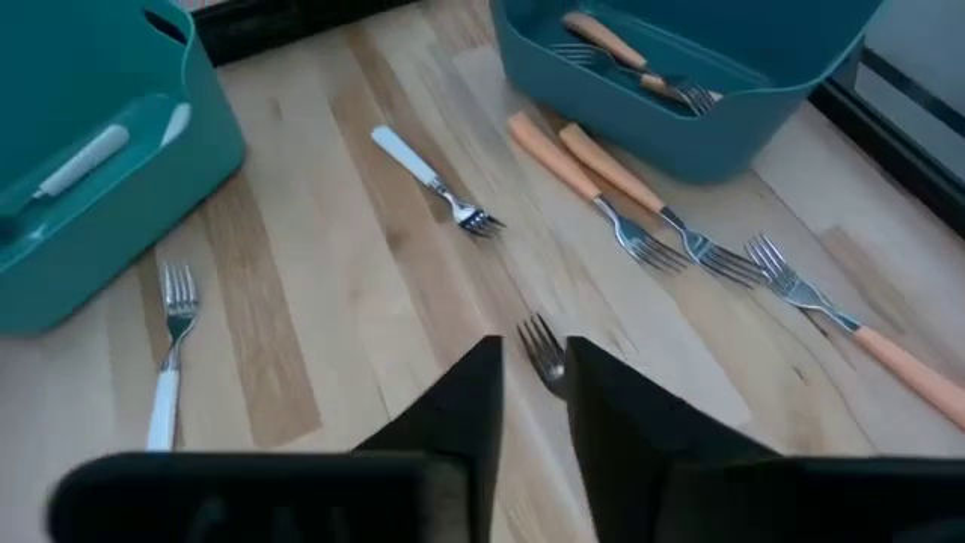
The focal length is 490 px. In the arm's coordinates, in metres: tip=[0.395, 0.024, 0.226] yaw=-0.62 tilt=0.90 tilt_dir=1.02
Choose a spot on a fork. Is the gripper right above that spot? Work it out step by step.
Fork: at (540, 350)
Going straight down, the gripper lands at: (535, 488)
Error right in the image ≈ 0.007 m
Error up in the image ≈ 0.090 m
Image right, in the arm's axes = (cos(yaw), sin(yaw)) = (cos(-0.62), sin(-0.62)) = (0.814, -0.581)
Image up, in the arm's axes = (-sin(yaw), cos(yaw)) = (0.581, 0.814)
Move = error right × image right + error up × image up = 0.007 × (0.814, -0.581) + 0.090 × (0.581, 0.814) = (0.058, 0.069) m
Goal = tip + move = (0.395, 0.024) + (0.058, 0.069) = (0.453, 0.093) m
Distance to move = √(0.058² + 0.069²) = 0.090 m
Lined up (within 0.02 m)? 0.090 ≥ 0.02, so no
